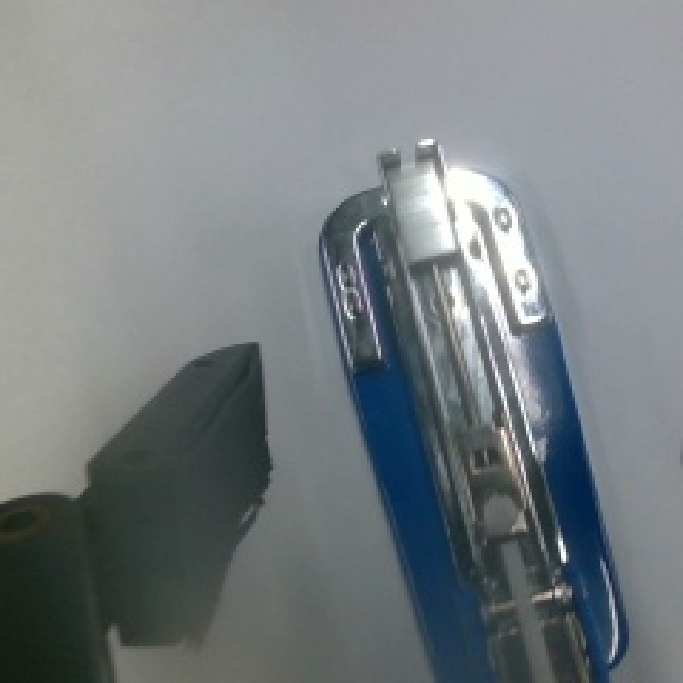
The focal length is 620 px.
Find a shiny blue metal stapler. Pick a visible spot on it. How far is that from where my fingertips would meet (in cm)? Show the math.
Where the fingertips would meet: pixel (469, 377), depth: about 11.2 cm
Shiny blue metal stapler: pixel (459, 428), depth: about 13.9 cm
Ahead = object depth - fingertip depth = 13.9 - 11.2 = 2.7 cm
Right of the fingertips: about 0.0 cm
Down from the fingertips: about 1.3 cm
Straight-line distance = sqrt(ahead^2 + right^2 + down^2) = sqrt(2.7^2 + 0.0^2 + 1.3^2) = 3.0 cm
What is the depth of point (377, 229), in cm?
15.7
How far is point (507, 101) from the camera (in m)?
0.187
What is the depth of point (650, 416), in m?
0.166
